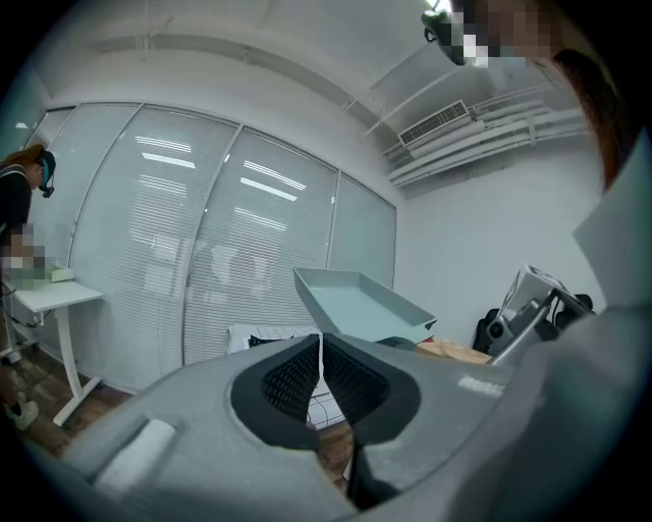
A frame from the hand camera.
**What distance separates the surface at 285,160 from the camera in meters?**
Approximately 1.23 m

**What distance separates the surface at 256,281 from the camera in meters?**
Approximately 1.04 m

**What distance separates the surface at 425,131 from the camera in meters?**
Approximately 1.24 m

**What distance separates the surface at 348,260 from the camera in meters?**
Approximately 1.48 m

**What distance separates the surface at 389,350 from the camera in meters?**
Approximately 0.07 m

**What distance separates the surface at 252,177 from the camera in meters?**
Approximately 1.07 m

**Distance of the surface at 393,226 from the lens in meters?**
Approximately 1.94 m

